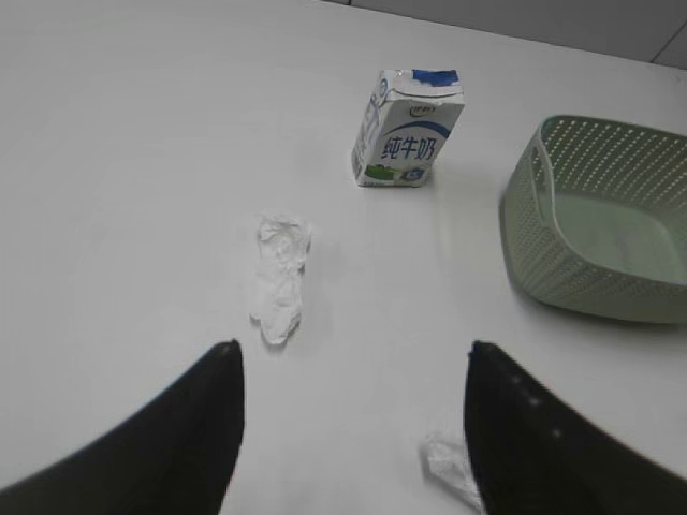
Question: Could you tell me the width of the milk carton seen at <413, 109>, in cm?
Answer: I'd say 6.9 cm.

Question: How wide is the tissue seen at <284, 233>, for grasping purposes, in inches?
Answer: 1.3 in or so.

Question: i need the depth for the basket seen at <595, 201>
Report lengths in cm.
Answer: It's about 52.1 cm away.

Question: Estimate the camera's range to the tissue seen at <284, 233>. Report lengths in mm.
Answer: Approximately 403 mm.

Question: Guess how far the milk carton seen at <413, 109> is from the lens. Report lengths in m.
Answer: Looks like 0.411 m.

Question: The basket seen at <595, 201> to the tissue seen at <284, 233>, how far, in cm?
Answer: Best guess: 31.6 cm.

